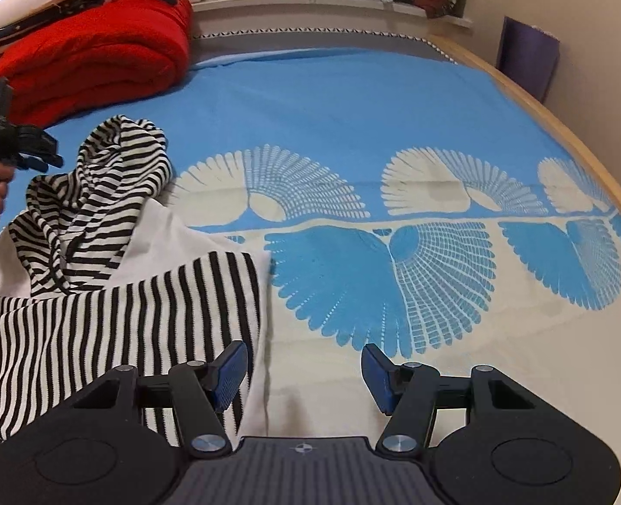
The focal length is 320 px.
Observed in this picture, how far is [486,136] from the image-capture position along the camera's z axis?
0.530m

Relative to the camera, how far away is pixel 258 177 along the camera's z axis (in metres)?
0.419

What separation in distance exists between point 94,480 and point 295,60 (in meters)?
0.864

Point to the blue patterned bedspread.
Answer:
(351, 125)

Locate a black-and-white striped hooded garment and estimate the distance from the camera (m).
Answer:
[91,259], 0.307 m

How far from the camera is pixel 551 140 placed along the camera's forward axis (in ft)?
1.816

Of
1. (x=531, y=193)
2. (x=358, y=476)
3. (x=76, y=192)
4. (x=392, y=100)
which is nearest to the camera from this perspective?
(x=358, y=476)

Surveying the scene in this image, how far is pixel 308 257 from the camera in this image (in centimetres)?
33.7

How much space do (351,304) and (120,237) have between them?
0.258 metres

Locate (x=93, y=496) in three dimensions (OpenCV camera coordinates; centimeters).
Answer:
(-3.6, 4.0, 3.3)

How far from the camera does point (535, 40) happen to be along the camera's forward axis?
2.373 ft

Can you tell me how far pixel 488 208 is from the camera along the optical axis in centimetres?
40.2

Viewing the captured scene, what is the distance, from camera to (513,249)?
356mm

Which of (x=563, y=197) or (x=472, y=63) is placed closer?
(x=563, y=197)

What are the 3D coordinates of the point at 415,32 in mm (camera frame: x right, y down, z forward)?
(402, -847, 987)

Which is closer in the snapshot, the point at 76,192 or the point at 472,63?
the point at 76,192

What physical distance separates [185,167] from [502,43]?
111.1cm

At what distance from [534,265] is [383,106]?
1.304ft

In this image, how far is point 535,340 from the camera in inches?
10.91
